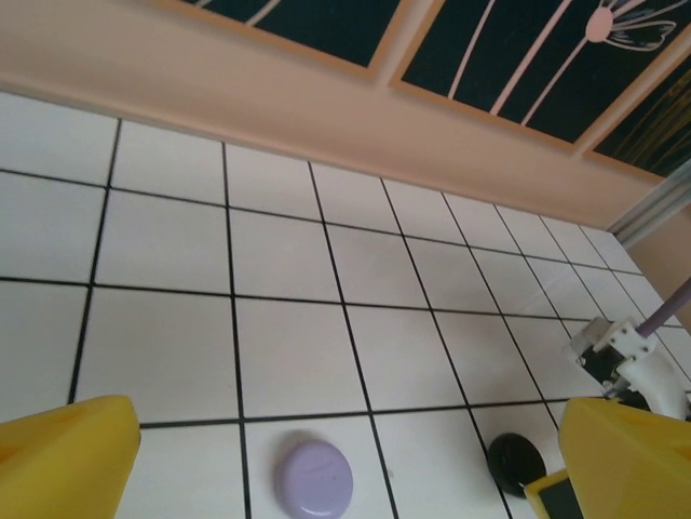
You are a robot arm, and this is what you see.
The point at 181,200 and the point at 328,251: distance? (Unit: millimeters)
144 mm

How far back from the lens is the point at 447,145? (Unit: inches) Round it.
22 in

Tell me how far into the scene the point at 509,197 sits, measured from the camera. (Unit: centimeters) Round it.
68 cm

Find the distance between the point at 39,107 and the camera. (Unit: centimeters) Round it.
38 cm

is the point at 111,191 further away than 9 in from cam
yep

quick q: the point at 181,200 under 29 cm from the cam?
nope

